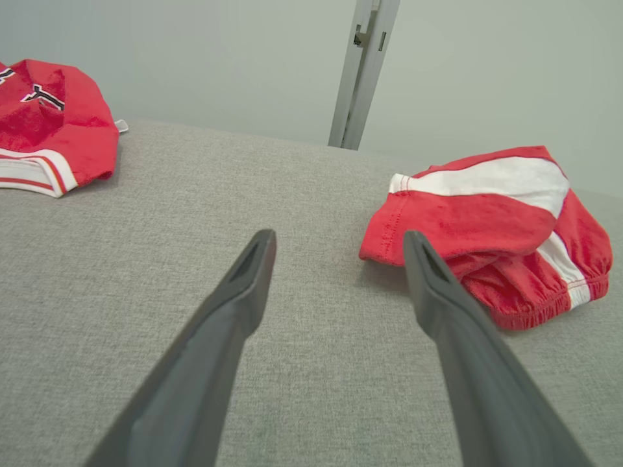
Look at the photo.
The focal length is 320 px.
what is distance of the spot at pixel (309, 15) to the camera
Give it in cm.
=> Somewhere near 58.2 cm.
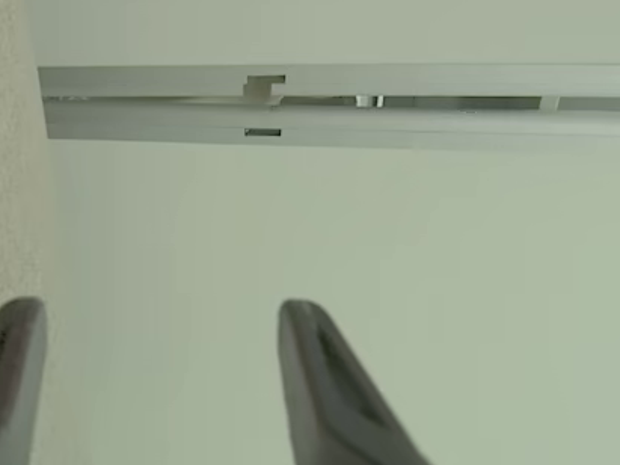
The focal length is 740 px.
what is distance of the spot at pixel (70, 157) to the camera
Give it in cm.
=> Somewhere near 73.9 cm.
